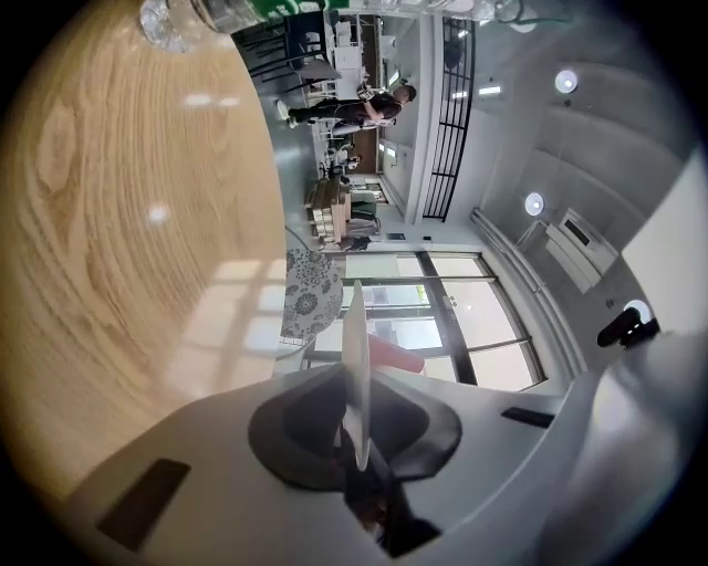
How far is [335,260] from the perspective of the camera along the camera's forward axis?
381.3 cm

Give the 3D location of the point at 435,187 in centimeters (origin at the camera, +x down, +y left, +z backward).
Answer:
(-246.5, -214.4, -367.6)

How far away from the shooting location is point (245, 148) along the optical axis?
0.587 ft

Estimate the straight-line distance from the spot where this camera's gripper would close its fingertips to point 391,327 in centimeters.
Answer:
283.2

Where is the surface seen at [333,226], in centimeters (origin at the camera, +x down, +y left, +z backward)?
(-103.5, 32.7, -291.2)

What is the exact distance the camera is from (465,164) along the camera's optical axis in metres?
3.099

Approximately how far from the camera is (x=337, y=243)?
3.377m

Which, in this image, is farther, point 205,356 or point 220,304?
point 220,304

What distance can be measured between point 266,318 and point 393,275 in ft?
10.922

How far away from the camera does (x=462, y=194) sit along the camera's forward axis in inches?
144.76

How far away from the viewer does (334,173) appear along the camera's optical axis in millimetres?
4788

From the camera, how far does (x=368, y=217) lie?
11.841ft

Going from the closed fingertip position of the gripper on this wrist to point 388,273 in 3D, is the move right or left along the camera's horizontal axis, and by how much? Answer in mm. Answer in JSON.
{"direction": "right", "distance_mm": 778}

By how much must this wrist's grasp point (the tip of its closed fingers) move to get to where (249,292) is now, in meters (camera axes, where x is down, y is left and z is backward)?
(-0.040, 0.160, -0.116)

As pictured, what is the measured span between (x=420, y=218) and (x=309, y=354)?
416.0 centimetres

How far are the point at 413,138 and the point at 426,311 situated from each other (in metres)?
3.936

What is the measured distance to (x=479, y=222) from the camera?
3.785 m

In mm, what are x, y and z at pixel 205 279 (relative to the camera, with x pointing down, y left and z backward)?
(-4, 153, -142)

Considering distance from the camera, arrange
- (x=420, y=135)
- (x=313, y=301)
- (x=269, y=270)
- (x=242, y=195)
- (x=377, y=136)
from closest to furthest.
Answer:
(x=242, y=195) → (x=269, y=270) → (x=313, y=301) → (x=420, y=135) → (x=377, y=136)

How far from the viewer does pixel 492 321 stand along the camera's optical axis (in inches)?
103.92

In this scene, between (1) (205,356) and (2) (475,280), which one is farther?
(2) (475,280)

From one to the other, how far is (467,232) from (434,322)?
2.853 m

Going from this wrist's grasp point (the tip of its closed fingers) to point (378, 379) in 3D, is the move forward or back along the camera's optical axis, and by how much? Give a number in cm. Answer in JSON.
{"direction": "back", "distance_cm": 3.0}

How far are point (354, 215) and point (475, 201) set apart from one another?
348.4 centimetres

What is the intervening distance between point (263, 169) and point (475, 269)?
446.5 centimetres

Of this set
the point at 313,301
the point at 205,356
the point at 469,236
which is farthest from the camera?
the point at 469,236

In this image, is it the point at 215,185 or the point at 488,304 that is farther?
the point at 488,304
